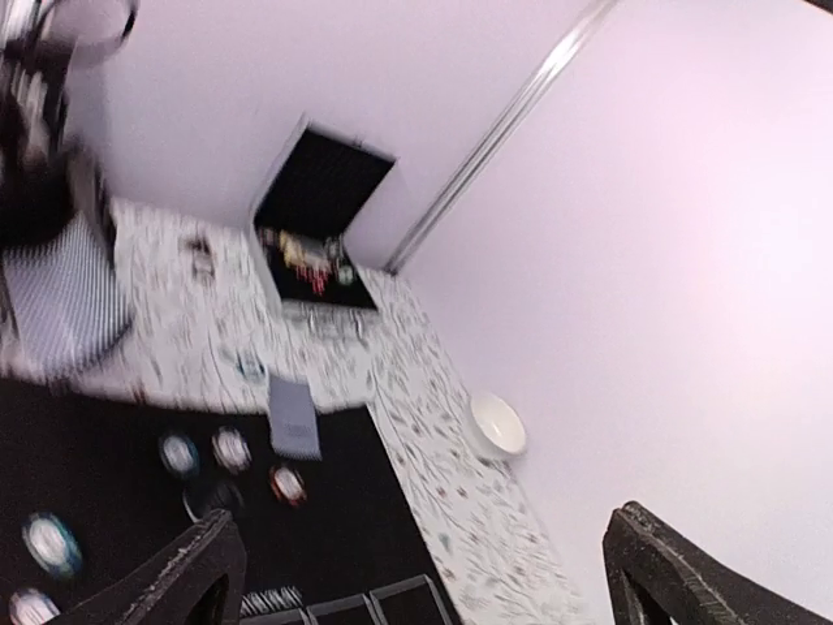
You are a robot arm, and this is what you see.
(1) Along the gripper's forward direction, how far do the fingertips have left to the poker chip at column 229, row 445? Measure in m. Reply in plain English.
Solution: The approach depth from the fingertips to the poker chip at column 229, row 445 is about 0.28 metres.
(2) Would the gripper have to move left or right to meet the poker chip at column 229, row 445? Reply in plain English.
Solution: Relative to my fingers, the poker chip at column 229, row 445 is on my left.
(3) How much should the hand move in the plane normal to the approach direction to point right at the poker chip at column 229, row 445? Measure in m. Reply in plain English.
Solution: To line the gripper up with the poker chip at column 229, row 445 in its own frame, it should move 0.21 metres to the left and 0.24 metres down.
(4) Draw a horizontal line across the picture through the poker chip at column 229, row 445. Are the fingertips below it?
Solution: Yes.
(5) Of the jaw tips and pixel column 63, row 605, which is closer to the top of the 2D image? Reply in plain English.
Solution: The jaw tips are nearer the top of the 2D image than pixel column 63, row 605.
